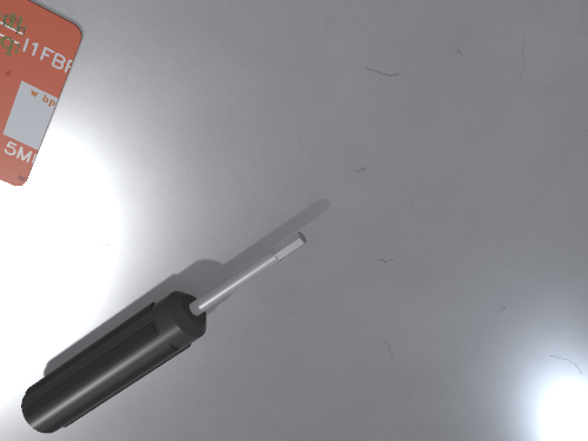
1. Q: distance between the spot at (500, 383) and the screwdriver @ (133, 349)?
roughly 13.0 cm
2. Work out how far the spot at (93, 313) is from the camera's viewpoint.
22.6 cm, roughly.
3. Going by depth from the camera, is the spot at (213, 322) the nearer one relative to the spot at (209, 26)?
no
